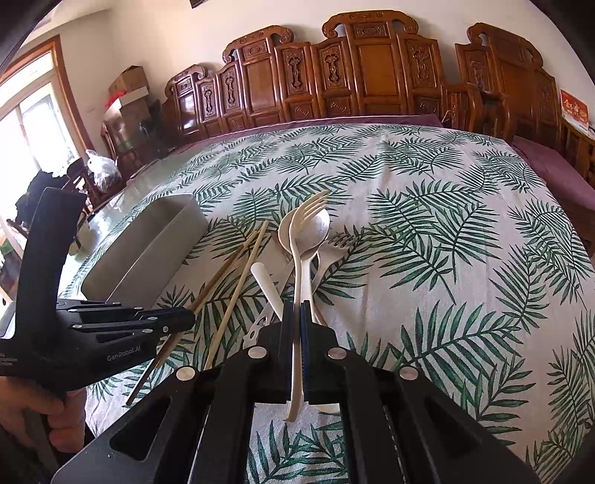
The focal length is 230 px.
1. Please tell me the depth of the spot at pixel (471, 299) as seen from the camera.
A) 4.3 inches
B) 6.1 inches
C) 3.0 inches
B
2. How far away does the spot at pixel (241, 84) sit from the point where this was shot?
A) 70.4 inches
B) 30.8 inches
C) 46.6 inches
C
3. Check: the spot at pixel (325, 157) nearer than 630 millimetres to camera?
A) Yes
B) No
A
